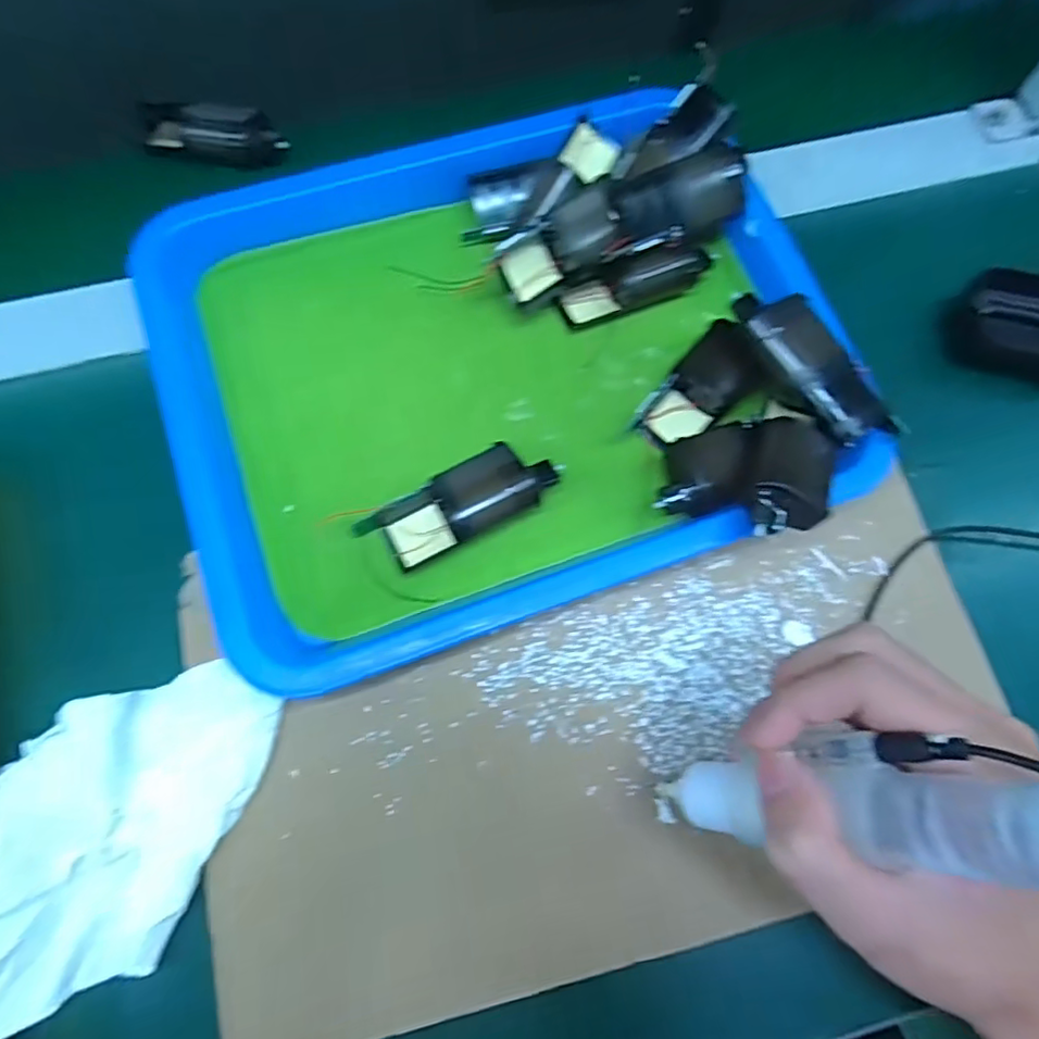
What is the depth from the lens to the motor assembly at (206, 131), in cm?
38.7
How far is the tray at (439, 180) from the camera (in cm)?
32.9
